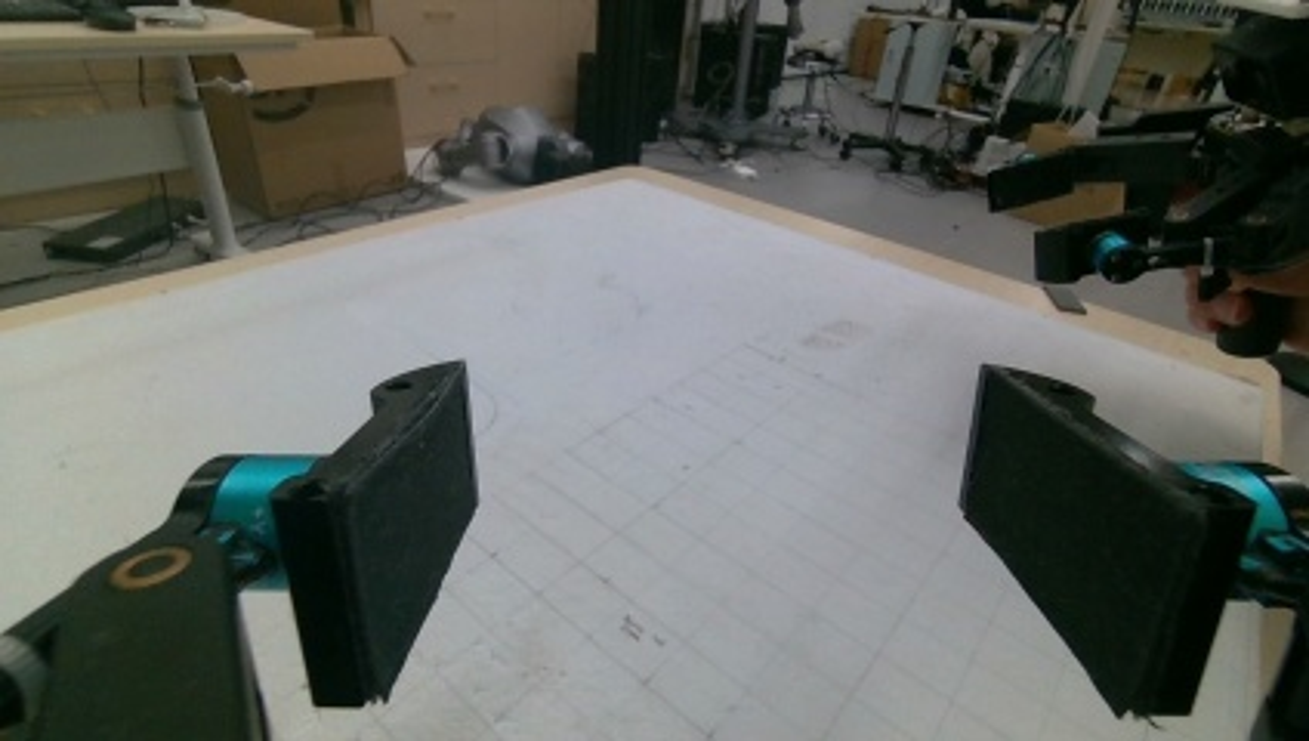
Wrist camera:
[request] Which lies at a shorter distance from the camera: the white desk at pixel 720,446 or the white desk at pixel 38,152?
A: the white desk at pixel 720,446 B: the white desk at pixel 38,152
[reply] A
